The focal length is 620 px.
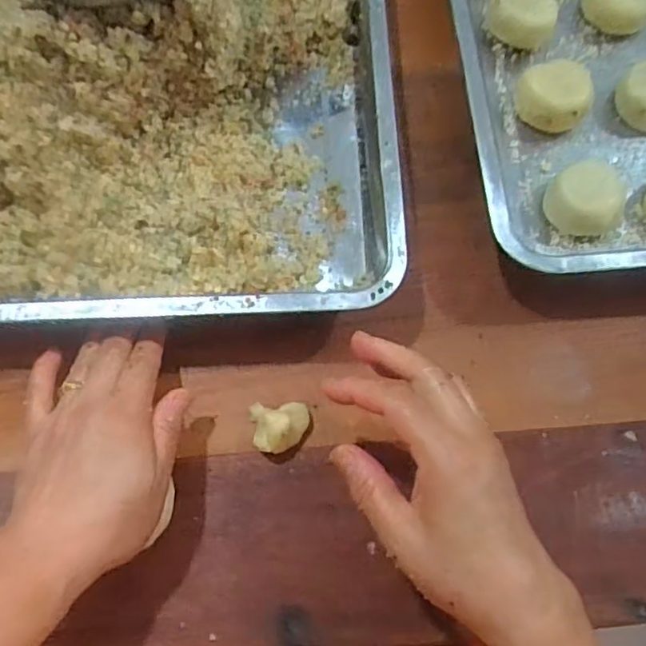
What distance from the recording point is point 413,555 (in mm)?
293

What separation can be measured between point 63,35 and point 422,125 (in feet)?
0.861

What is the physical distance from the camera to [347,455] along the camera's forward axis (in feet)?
1.058

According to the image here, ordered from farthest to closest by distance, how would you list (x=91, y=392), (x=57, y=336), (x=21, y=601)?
(x=57, y=336), (x=91, y=392), (x=21, y=601)

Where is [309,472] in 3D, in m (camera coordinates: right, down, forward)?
(-0.009, 0.096, 0.398)

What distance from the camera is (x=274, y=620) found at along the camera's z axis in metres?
0.368

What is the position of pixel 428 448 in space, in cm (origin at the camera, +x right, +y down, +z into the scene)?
(5.0, 6.0, 29.6)

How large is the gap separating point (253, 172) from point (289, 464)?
0.209 meters

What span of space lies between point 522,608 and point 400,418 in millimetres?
101

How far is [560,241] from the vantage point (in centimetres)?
44.9

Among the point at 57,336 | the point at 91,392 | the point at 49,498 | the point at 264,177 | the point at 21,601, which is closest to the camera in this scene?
the point at 21,601

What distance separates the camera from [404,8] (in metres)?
0.520

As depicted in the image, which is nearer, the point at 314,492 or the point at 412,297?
the point at 314,492

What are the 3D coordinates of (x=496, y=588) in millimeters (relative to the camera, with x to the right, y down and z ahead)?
(79, 121, 281)

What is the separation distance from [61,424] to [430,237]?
0.906 ft

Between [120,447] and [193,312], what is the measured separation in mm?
90

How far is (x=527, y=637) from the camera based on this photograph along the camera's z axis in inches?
10.97

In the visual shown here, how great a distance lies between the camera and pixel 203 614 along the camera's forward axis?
36.7cm

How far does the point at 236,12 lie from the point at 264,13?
0.144ft

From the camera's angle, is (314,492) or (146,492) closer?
(146,492)

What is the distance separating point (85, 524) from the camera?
309mm

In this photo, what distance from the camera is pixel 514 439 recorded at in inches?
16.21

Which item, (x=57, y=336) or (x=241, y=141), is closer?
(x=57, y=336)
